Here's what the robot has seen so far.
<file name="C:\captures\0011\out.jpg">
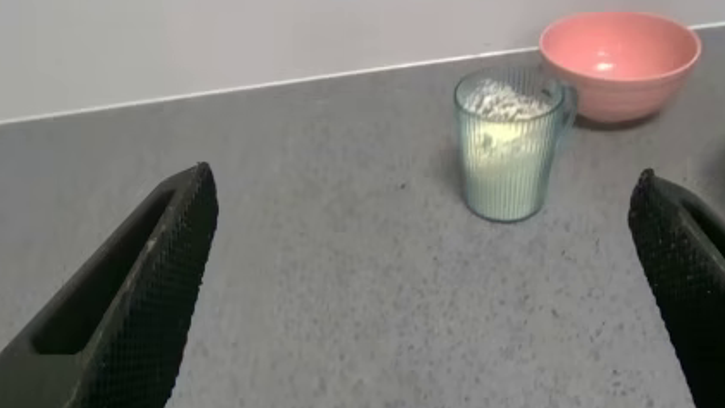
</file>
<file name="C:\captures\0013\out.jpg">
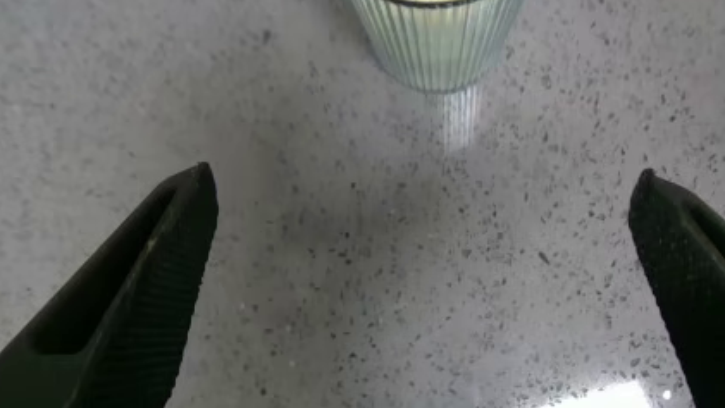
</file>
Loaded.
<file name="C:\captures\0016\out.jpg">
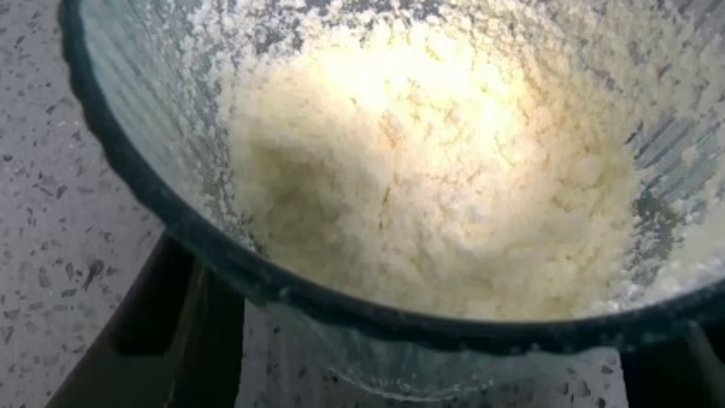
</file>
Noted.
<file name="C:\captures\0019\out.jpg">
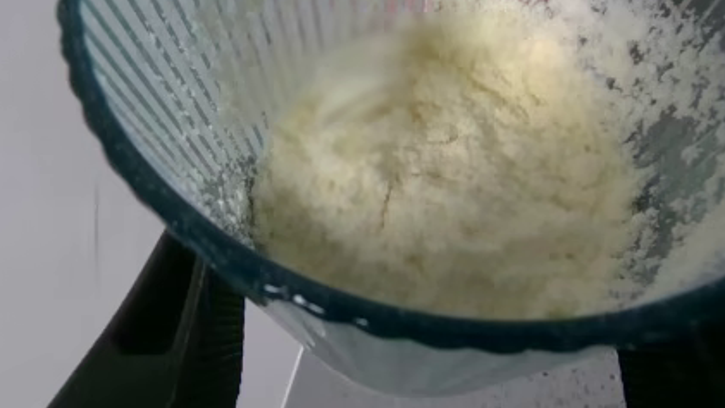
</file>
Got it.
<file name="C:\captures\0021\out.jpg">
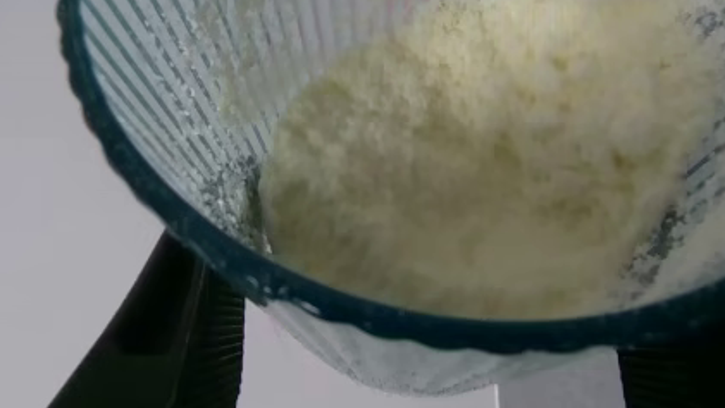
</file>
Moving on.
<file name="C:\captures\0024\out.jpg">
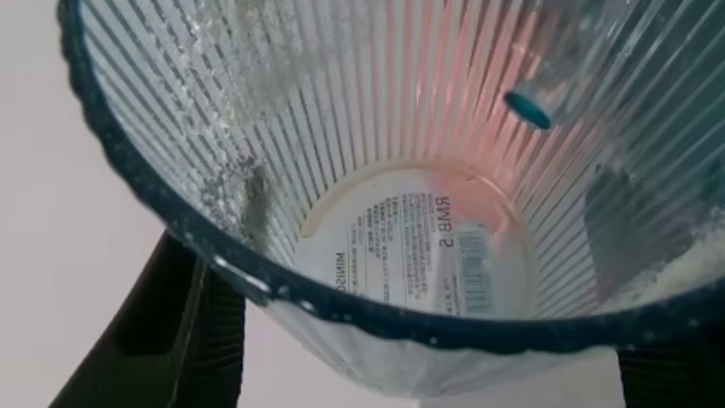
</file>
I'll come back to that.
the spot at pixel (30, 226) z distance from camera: 0.487 metres
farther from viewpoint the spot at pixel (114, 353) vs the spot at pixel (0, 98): the spot at pixel (0, 98)
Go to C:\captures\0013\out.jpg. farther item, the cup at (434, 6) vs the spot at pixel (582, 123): the spot at pixel (582, 123)
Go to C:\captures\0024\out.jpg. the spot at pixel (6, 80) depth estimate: 0.439 metres
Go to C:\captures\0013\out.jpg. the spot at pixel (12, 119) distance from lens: 0.325 metres
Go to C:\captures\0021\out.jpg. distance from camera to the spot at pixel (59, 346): 0.519 metres
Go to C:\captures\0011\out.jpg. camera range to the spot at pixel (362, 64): 0.710 metres
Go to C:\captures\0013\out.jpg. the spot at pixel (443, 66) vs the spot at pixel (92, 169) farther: the spot at pixel (92, 169)
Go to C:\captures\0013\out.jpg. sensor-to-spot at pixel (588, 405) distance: 0.259 metres
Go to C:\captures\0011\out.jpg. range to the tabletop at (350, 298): 0.435 metres
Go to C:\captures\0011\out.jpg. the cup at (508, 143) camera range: 0.412 metres
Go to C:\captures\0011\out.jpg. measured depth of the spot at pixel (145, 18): 0.666 metres
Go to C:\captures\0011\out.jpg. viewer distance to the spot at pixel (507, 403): 0.351 metres
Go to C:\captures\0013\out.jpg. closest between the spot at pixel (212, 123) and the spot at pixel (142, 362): the spot at pixel (142, 362)
